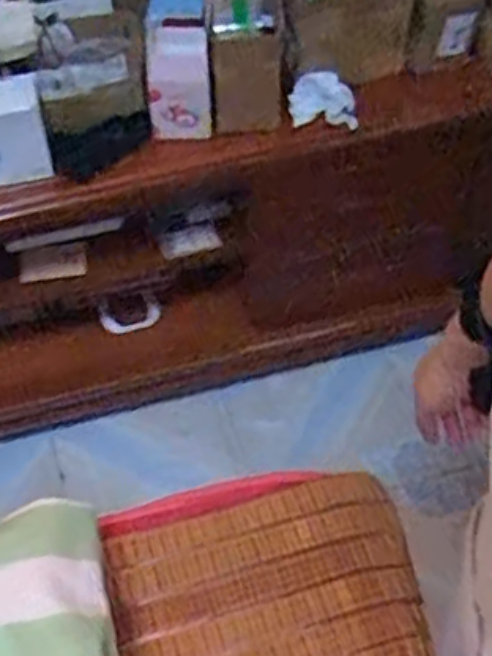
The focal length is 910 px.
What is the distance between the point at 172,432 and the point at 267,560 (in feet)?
2.361

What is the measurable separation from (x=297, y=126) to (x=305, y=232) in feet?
0.649

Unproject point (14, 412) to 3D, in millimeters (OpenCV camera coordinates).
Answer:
(-380, 139, 1470)

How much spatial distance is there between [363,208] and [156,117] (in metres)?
0.332

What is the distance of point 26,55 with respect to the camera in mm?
1073

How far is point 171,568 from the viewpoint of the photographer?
2.796ft

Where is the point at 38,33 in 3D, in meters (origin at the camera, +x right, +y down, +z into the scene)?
(-0.244, -0.346, 1.062)

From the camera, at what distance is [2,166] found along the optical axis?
1.109 meters

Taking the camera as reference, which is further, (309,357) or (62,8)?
(309,357)

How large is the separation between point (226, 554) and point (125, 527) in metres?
0.109

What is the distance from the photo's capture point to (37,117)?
3.591 ft

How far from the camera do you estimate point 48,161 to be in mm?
1137

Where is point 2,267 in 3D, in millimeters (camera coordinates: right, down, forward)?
(-344, -86, 1264)

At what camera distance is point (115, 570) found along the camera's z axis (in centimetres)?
86.9

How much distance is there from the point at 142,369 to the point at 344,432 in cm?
35.2

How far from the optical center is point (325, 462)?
1501mm

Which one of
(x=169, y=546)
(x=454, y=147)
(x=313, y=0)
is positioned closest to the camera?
(x=169, y=546)

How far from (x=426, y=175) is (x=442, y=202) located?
59mm

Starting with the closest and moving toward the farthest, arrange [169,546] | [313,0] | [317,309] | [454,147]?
[169,546] < [313,0] < [454,147] < [317,309]

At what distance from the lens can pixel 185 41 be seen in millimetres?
1110

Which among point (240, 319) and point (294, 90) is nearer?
point (294, 90)

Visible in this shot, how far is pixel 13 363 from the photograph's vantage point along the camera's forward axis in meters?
1.439

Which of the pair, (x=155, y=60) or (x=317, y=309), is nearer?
(x=155, y=60)
